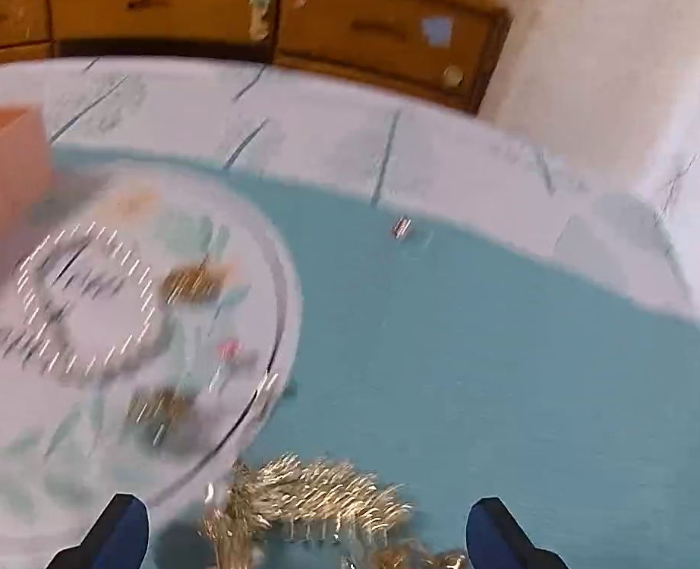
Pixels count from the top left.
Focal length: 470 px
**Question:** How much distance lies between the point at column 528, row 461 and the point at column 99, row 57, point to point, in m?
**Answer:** 1.014 metres

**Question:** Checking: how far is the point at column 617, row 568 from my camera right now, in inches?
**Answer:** 5.0 inches

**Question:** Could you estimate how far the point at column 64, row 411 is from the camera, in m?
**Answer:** 0.131 metres

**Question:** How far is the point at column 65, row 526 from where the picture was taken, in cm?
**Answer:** 10.5 centimetres

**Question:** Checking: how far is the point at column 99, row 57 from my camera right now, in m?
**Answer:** 0.784 metres

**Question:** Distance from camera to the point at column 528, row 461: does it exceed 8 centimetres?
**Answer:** Yep

